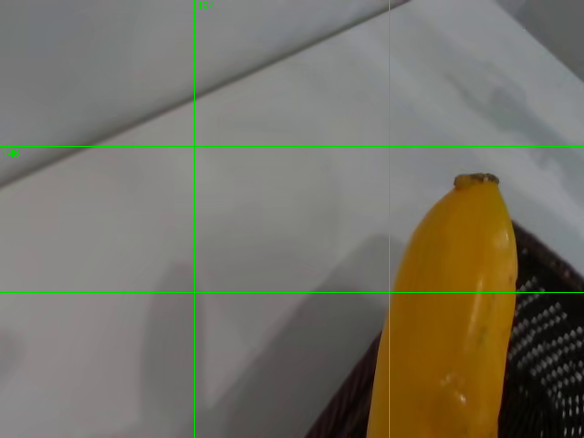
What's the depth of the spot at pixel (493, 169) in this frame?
around 57.3 centimeters
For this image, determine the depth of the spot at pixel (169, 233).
around 40.8 centimeters
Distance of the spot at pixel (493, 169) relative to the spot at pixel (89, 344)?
around 42.2 centimeters
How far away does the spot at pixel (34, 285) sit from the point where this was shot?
around 35.7 centimeters
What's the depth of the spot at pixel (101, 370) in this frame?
around 34.5 centimeters
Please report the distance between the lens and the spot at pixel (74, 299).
around 36.1 centimeters
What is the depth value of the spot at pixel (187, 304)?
around 38.6 centimeters
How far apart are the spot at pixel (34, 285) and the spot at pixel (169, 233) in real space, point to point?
around 9.6 centimeters
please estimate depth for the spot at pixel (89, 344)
around 35.1 centimeters
